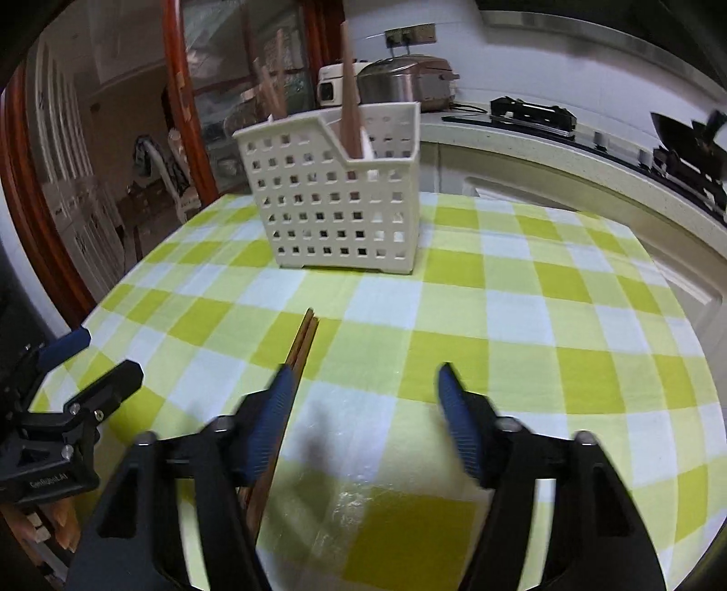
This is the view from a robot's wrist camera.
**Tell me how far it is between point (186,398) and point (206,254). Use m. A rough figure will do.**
Around 0.23 m

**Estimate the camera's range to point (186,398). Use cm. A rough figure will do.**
Around 17 cm

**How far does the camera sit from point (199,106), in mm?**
Around 780 mm

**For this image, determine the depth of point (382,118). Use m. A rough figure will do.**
Around 0.23 m

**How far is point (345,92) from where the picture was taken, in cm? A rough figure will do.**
Around 20 cm

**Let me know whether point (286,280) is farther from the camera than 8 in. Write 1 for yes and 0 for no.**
1

